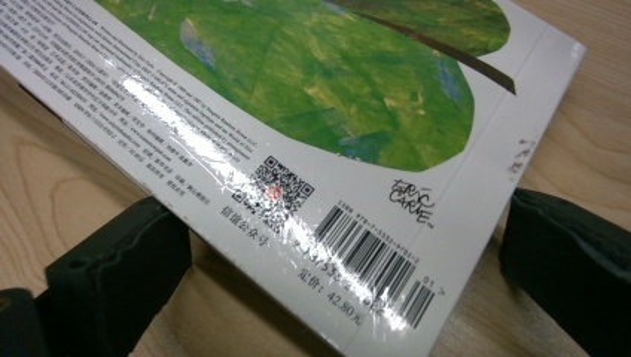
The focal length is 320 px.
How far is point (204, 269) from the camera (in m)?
0.097
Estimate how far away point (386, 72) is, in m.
0.088
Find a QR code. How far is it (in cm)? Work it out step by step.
Pixel: (274, 195)
Endpoints: (252, 175), (295, 211)
Size in the image = √((295 − 252)² + (211 − 175)²) = 56 px
Physical size ≈ 1.3 cm
Distance = focal length × physical size / size in the image = 320 × 1.3 / 56 = 7.4 cm
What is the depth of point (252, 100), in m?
0.082
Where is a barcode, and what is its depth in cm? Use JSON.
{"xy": [381, 269], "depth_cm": 6.7}
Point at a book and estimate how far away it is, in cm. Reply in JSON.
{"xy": [325, 124], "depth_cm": 8.0}
